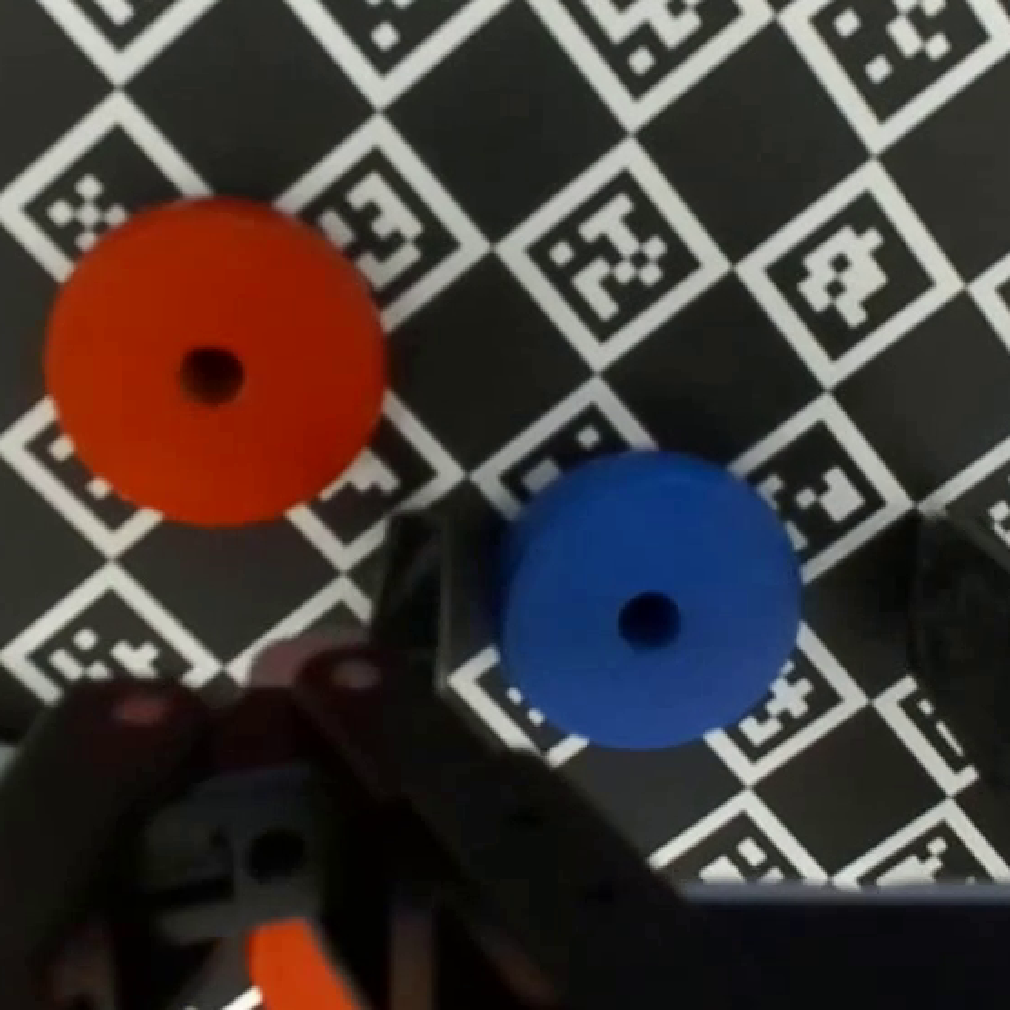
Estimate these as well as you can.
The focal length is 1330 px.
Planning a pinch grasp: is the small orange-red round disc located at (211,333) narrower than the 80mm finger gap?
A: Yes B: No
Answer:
A
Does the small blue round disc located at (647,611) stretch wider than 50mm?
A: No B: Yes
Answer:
A
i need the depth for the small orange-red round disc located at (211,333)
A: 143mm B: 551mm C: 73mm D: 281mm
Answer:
A
